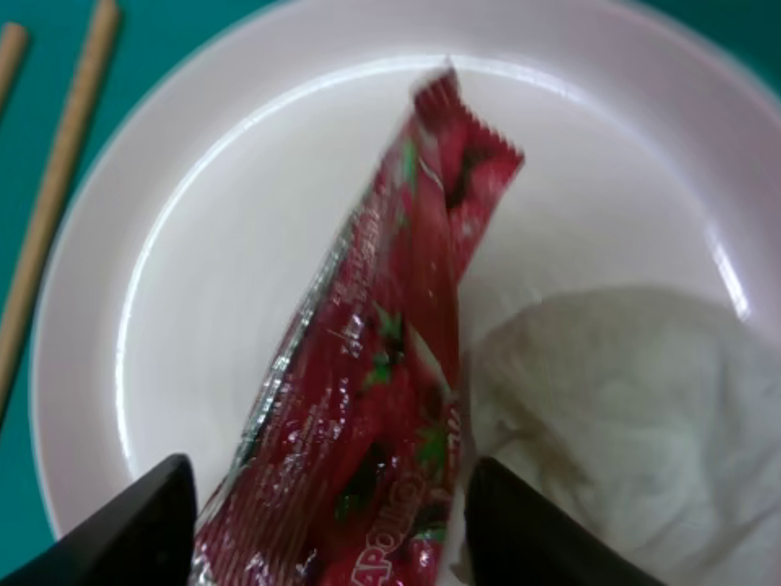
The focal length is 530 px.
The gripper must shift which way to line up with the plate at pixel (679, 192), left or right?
right
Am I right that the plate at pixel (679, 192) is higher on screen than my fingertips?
yes
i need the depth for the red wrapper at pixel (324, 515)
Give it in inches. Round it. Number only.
4
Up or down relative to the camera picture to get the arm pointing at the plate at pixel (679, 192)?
up
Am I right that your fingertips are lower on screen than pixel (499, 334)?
yes
